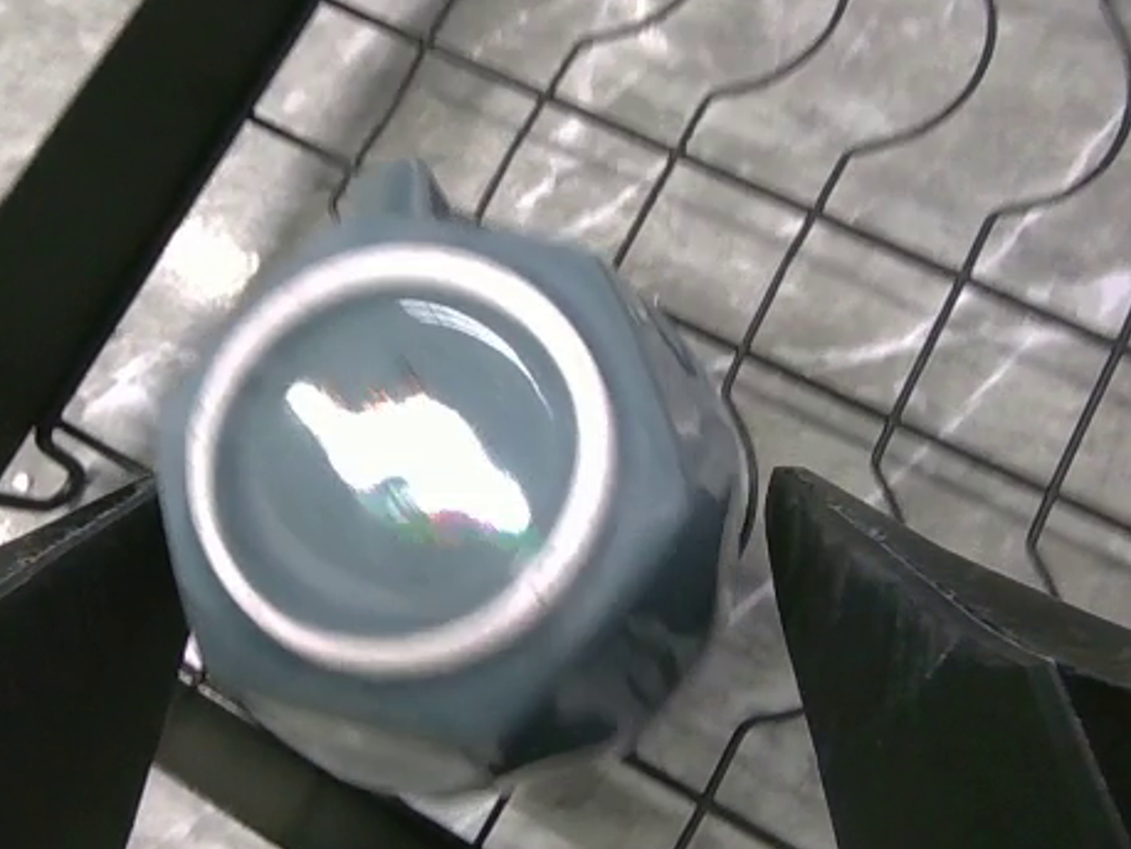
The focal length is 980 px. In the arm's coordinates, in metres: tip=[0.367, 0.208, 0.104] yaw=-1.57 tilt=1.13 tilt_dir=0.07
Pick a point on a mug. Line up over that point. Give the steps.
Mug: at (458, 480)
Spot straight below the gripper: (482, 490)
Gap right in the image ~ 0.005 m (measured in the arm's xy plane; from this camera angle, the point appears left of the landing spot)
Gap up in the image ~ -0.004 m
Image right, in the arm's axes = (cos(yaw), sin(yaw)) = (cos(-1.57), sin(-1.57)) = (0.001, -1.000)
Image up, in the arm's axes = (-sin(yaw), cos(yaw)) = (1.000, 0.001)
Move = gap right * image right + gap up * image up = 0.005 * (0.001, -1.000) + (-0.004) * (1.000, 0.001) = (-0.004, -0.005) m
New position = tip + move = (0.367, 0.208) + (-0.004, -0.005) = (0.363, 0.203) m
Distance to move = sqrt((-0.004)**2 + (-0.005)**2) = 0.006 m
Lined up before moving (within 0.02 m)? 0.006 < 0.02, so yes
